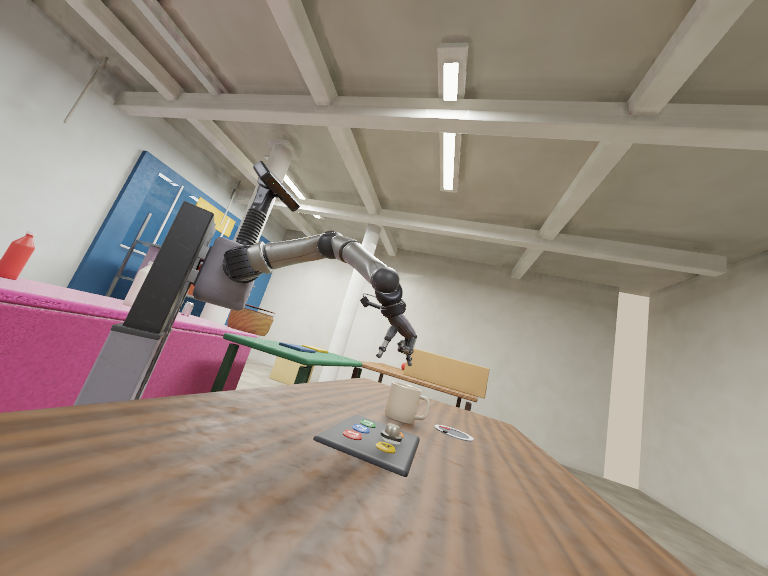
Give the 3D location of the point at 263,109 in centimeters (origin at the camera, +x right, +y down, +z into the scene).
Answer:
(-124.3, -184.1, 283.7)

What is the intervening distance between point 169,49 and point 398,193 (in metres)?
2.954

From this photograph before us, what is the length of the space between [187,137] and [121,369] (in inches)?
196.00

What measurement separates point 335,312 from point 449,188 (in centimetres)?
375.4

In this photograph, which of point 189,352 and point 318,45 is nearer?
point 189,352

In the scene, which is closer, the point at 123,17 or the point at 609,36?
the point at 609,36

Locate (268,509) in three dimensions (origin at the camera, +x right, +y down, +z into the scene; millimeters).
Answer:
(-118, 226, 281)

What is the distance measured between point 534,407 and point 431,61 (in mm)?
5288

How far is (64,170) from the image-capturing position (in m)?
3.163

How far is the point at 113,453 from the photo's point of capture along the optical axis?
300 mm

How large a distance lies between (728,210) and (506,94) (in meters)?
2.705

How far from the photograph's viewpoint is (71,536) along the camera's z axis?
0.641 ft

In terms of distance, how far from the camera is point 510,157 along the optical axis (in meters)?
2.953

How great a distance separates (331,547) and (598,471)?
6129mm

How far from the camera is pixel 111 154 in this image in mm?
3525

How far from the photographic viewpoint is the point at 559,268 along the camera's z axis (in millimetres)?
5088

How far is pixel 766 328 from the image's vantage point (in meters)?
3.048

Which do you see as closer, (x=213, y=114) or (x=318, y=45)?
(x=318, y=45)

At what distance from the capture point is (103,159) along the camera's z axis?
346.2 cm

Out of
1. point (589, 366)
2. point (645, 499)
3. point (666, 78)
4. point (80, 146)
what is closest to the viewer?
point (666, 78)

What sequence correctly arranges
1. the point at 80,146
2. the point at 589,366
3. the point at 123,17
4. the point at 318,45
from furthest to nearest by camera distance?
the point at 589,366, the point at 80,146, the point at 123,17, the point at 318,45

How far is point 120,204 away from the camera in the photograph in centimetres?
365.6

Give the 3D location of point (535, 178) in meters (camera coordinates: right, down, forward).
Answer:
(1.730, -1.250, 3.142)
